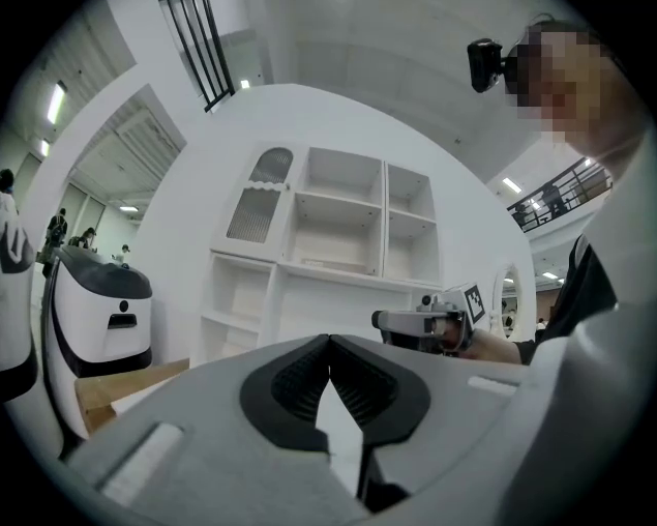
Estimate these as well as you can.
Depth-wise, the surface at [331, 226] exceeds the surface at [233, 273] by 14 cm.
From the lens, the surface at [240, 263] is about 64 cm away.
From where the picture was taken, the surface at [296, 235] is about 85 cm away.
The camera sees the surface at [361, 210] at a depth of 70 cm.
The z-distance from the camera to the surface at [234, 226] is 59 cm.
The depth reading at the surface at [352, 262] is 84 cm.
